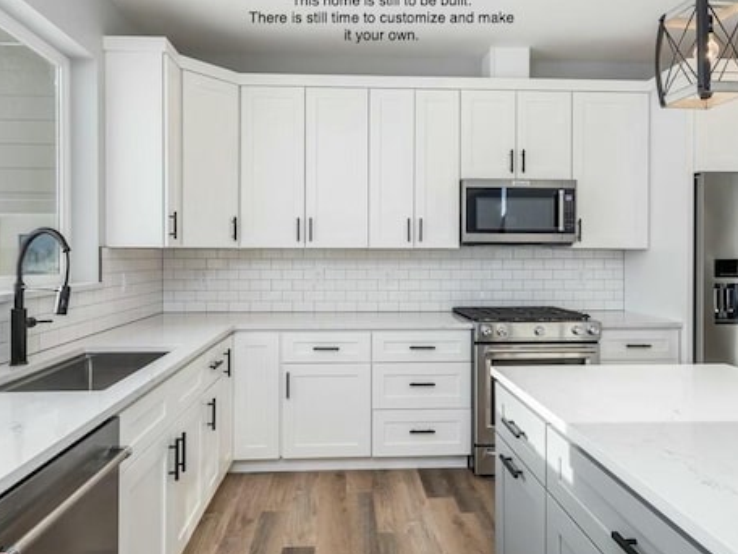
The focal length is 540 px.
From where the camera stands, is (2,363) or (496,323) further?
(496,323)

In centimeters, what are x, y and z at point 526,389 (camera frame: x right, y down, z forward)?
(49, 35, 169)

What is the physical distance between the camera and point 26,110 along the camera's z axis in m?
2.43

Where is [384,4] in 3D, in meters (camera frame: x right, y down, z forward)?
(0.09, -1.51, 2.94)

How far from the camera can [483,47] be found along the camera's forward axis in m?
3.56

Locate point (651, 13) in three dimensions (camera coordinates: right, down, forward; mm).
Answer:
(1645, -1533, 3078)

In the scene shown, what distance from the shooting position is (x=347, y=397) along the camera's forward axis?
331 cm

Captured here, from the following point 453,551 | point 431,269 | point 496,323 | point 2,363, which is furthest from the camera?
point 431,269

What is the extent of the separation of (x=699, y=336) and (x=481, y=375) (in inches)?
50.7

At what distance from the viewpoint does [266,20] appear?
316 centimetres

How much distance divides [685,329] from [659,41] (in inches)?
85.1

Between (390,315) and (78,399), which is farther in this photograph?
(390,315)

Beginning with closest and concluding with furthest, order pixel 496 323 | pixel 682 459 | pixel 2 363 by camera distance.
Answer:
pixel 682 459 < pixel 2 363 < pixel 496 323

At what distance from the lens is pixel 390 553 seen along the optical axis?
2.46 m

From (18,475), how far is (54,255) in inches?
73.4

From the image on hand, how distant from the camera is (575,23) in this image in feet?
10.6

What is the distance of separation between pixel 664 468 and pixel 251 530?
7.05 feet

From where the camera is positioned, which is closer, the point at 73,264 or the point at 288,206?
the point at 73,264

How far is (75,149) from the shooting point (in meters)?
2.80

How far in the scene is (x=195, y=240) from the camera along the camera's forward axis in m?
3.22

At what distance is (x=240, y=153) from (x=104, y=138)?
0.82 m

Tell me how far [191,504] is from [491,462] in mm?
1774

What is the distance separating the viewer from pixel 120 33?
311 cm
